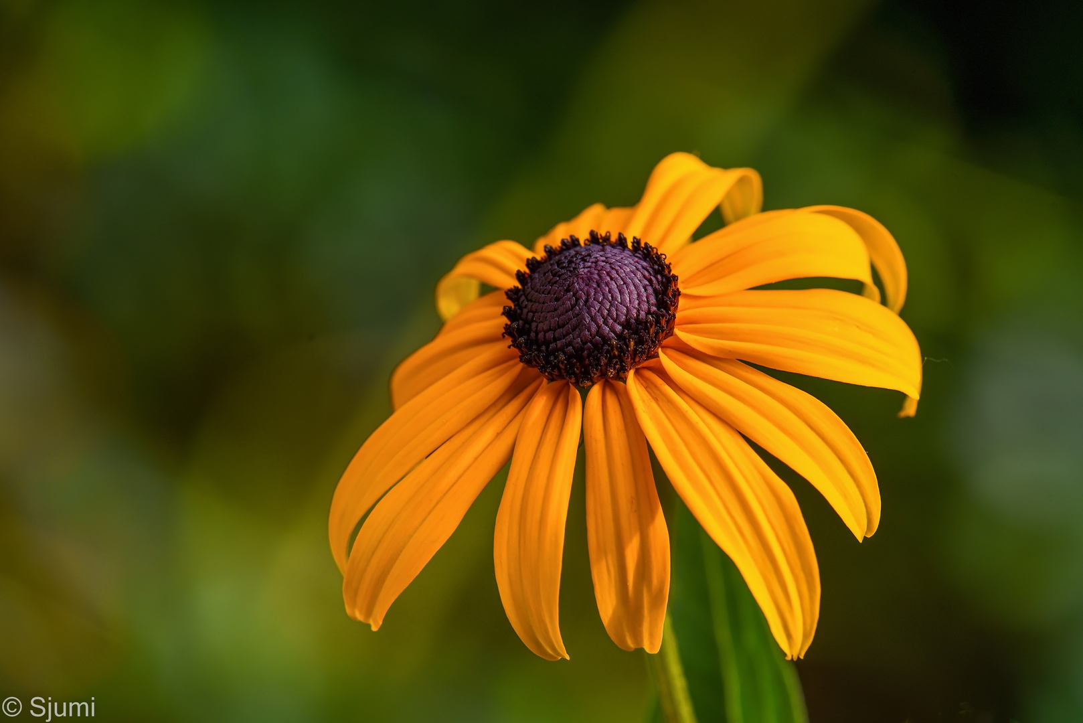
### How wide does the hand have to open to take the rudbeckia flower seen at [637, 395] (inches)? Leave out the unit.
2.8

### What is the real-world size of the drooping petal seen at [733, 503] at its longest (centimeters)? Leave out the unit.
3.1

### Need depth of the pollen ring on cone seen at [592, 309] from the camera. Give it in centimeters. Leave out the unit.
9.1

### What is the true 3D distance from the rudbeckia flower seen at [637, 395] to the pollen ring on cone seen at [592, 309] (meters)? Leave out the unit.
0.012

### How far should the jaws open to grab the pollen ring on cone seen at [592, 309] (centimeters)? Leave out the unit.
1.8

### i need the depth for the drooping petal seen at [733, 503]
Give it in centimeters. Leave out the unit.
7.8

